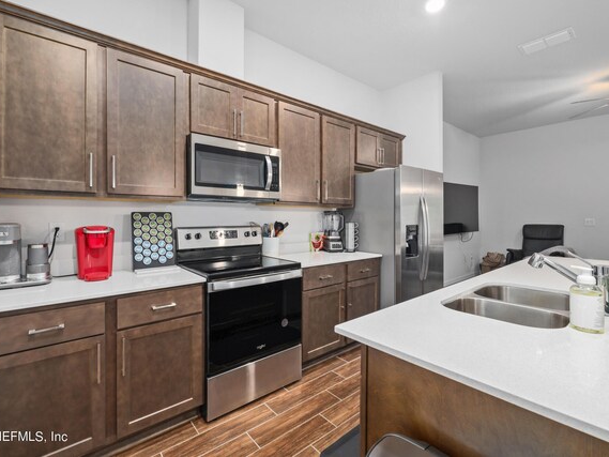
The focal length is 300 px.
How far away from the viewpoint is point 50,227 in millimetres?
1765

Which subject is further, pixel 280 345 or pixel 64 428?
pixel 280 345

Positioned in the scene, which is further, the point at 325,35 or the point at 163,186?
the point at 325,35

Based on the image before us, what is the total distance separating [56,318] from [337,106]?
339 centimetres

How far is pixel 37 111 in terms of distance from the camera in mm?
1528

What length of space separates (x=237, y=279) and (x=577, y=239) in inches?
241

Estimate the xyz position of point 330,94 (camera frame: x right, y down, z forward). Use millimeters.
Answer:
(296, -1593, 3598)

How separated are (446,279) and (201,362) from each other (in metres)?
4.84

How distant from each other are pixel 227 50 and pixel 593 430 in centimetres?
284

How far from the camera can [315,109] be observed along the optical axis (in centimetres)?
288

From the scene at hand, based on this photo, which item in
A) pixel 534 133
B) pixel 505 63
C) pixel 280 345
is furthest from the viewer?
pixel 534 133

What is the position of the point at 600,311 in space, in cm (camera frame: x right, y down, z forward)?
(96, 27, 102)

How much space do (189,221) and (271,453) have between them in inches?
64.6

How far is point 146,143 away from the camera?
1874mm

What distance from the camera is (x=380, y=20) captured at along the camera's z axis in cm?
273

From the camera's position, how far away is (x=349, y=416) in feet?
6.36

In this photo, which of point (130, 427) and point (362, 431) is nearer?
point (362, 431)

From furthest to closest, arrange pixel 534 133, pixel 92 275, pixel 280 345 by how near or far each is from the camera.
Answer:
pixel 534 133 → pixel 280 345 → pixel 92 275

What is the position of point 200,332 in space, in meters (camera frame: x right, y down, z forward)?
(-0.64, 0.63, 1.81)

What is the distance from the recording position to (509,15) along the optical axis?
8.78 ft

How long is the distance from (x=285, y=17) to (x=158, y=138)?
166 cm

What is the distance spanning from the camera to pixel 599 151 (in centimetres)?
512

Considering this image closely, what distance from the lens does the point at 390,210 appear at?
118 inches
